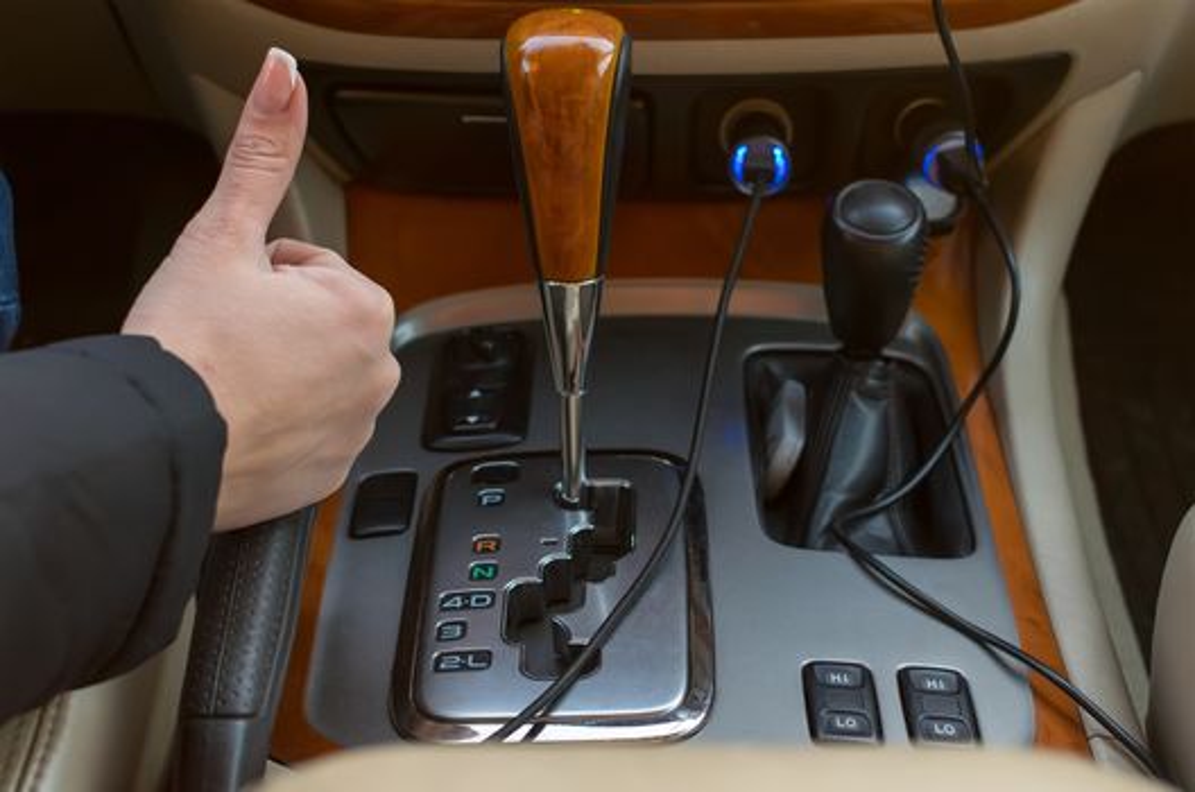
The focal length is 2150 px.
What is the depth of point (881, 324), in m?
0.991
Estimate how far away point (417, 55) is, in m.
1.016
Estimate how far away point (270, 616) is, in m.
0.882
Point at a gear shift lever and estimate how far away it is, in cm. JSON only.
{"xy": [566, 186], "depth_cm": 83.4}
